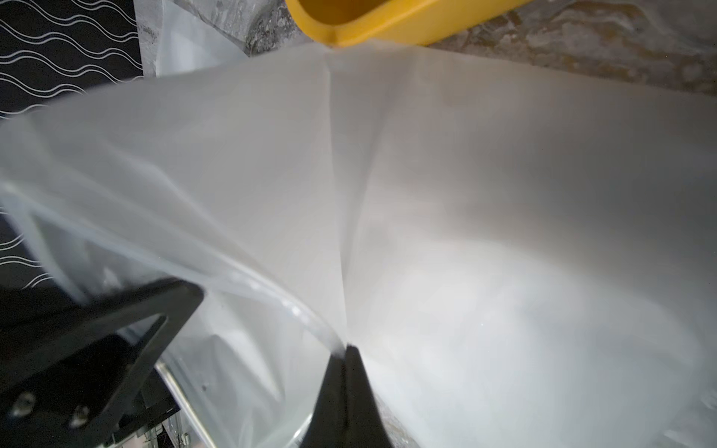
Please compare point (586, 179) and point (444, 93) and say which is nearer to the camera.
[A] point (586, 179)
[B] point (444, 93)
A
Using depth, how far is point (629, 15) from point (444, 93)?
[A] 12 centimetres
[B] 28 centimetres
[C] 8 centimetres
[D] 18 centimetres
C
Is point (633, 336) more distant from the camera than 9 centimetres?
[A] Yes
[B] No
A
Estimate depth: point (629, 15).
[A] 20 centimetres
[B] 37 centimetres
[C] 11 centimetres
[D] 6 centimetres
C
How far away does point (528, 370) sit from the point where this was shot?
[A] 22 centimetres
[B] 15 centimetres
[C] 10 centimetres
B
Please report the distance between the lens and point (606, 179).
[A] 2 centimetres
[B] 12 centimetres
[C] 7 centimetres
[D] 4 centimetres
B
